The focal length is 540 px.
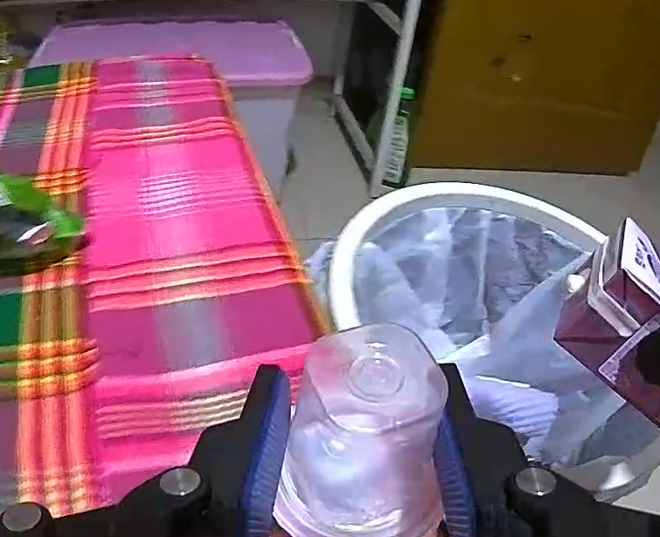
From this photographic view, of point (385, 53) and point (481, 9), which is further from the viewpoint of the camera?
point (385, 53)

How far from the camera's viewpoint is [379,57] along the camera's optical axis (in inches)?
47.82

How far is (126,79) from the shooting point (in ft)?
1.306

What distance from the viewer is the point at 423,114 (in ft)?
4.028

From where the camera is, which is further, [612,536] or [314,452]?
[314,452]

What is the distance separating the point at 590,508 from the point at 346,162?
128.9cm

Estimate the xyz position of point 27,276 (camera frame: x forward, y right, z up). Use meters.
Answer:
(0.231, -0.147, -0.006)

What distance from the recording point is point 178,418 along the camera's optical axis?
7.57 inches

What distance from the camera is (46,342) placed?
0.676ft

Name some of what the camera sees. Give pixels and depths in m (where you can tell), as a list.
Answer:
- clear plastic cup (363, 450)
- bench (176, 223): 0.274 m

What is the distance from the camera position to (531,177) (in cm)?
141.1

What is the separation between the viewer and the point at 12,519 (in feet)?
0.219

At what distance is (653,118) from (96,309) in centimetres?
168.5

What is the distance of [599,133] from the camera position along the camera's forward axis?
4.535 feet

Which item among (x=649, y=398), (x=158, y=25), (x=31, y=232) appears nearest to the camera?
(x=649, y=398)

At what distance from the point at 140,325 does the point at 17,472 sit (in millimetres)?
85

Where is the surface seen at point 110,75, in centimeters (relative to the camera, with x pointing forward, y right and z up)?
(39.8, -18.5, 15.7)

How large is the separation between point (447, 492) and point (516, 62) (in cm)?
129.0
